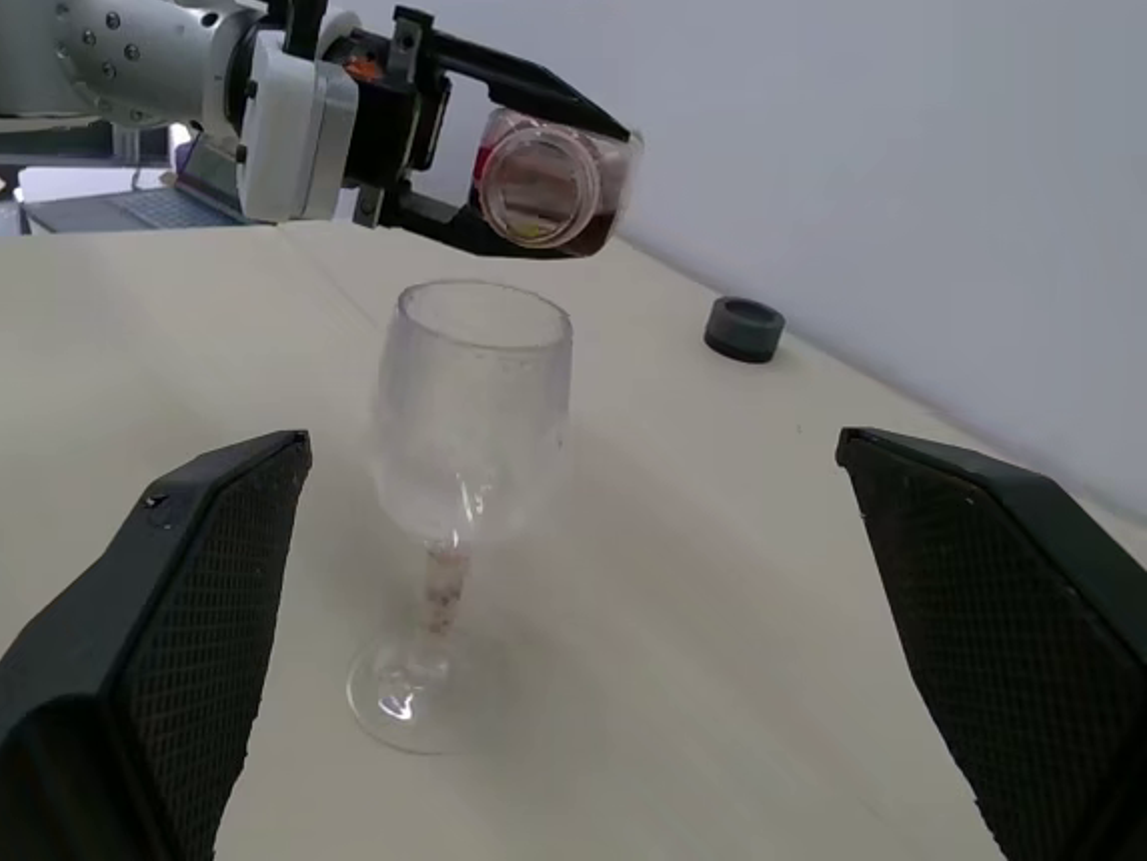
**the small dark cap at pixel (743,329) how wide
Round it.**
About 6 cm.

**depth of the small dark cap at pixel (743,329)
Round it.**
About 67 cm.

